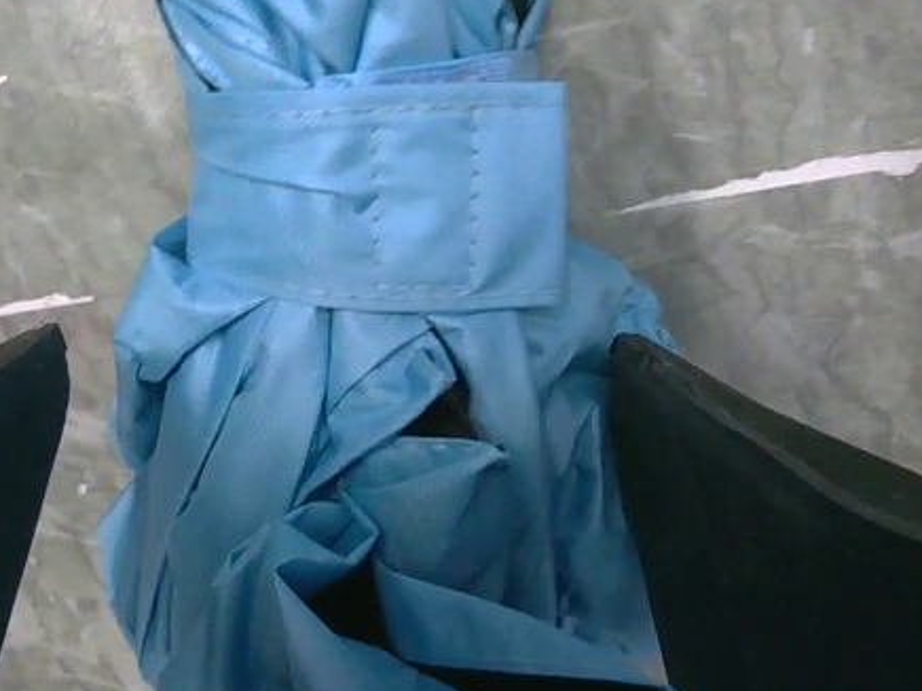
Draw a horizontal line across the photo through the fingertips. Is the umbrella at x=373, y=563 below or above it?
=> below
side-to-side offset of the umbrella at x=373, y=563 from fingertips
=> right by 0.7 cm
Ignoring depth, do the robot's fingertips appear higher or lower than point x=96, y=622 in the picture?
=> higher
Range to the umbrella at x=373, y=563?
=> 11.0 cm
